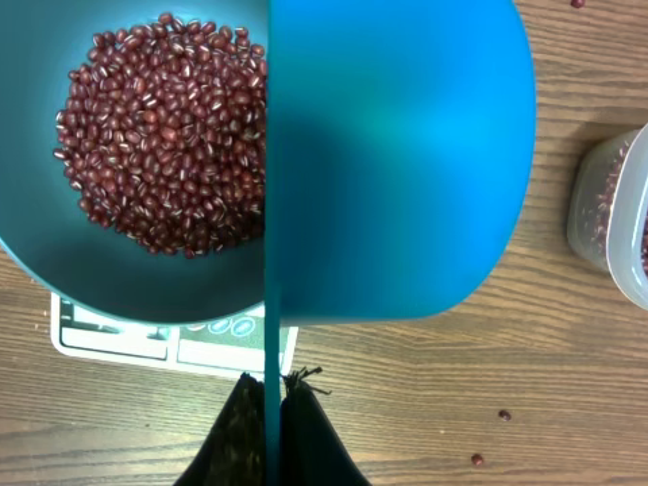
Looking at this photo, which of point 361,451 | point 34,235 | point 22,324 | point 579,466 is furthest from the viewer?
point 579,466

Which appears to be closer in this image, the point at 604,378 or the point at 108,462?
the point at 108,462

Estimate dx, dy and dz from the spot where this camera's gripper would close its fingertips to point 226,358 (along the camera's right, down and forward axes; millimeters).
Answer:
(-54, 39, 180)

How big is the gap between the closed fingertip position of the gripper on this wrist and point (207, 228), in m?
0.145

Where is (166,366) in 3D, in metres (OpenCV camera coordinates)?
(-0.101, 0.079, 0.271)

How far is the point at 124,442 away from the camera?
291 millimetres

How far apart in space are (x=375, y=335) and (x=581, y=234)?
5.65 inches

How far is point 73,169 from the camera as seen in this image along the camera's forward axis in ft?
0.686

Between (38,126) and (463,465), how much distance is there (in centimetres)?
35.0

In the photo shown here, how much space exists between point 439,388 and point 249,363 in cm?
13.7

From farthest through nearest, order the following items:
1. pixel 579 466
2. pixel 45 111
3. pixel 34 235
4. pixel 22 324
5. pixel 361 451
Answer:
pixel 579 466, pixel 361 451, pixel 22 324, pixel 45 111, pixel 34 235

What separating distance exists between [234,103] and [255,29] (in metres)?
0.041

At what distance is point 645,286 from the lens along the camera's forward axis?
241 mm

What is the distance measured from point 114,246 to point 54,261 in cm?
3.4

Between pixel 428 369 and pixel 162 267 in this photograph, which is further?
pixel 428 369

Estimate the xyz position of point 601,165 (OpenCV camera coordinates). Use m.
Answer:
(0.165, -0.046, 0.275)

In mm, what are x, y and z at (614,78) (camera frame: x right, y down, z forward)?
(186, -105, 296)

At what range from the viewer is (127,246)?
214mm

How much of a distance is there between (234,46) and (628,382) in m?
0.354

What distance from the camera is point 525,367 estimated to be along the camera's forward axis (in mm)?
324

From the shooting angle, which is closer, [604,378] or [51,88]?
[51,88]

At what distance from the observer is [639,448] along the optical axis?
348 millimetres

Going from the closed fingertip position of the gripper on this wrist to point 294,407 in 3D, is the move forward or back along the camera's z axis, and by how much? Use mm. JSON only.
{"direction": "back", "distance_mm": 19}

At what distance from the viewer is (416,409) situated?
1.041 feet

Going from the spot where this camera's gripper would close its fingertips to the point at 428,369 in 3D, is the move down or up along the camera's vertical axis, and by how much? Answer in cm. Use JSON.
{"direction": "down", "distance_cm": 5.4}

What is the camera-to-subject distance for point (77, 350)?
10.28 inches

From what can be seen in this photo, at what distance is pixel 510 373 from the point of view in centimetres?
32.3
